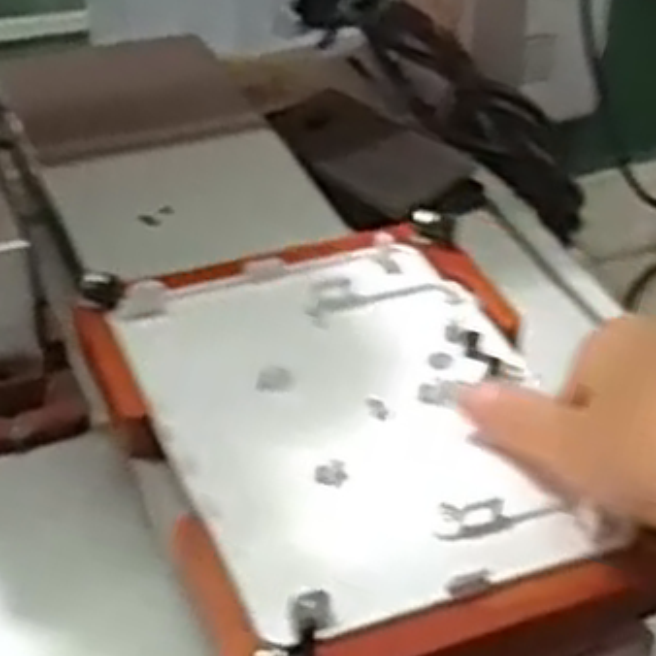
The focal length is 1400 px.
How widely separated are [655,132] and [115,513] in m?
1.00

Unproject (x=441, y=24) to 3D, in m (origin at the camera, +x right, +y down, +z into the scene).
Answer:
(0.062, -0.166, 0.763)

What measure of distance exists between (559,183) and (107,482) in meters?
0.32

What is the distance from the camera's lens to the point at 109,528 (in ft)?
1.75

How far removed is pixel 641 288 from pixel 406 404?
475 millimetres

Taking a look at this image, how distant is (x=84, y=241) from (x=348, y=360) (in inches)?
6.90

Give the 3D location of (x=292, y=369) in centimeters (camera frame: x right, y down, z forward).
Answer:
(-1.3, 1.5, 51.7)

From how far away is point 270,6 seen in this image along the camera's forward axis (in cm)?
112.9

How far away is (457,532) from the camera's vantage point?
45.1 centimetres

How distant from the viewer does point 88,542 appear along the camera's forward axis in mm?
530

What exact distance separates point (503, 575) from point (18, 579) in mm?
189

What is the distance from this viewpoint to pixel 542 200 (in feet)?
2.48

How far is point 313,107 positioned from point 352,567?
1.323 ft

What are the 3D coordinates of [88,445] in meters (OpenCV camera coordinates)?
(-0.096, 0.047, 0.574)

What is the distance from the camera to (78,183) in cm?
69.5

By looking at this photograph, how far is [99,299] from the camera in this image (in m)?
0.55

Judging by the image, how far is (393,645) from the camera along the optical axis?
0.42 metres

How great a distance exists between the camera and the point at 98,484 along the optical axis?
0.55 metres
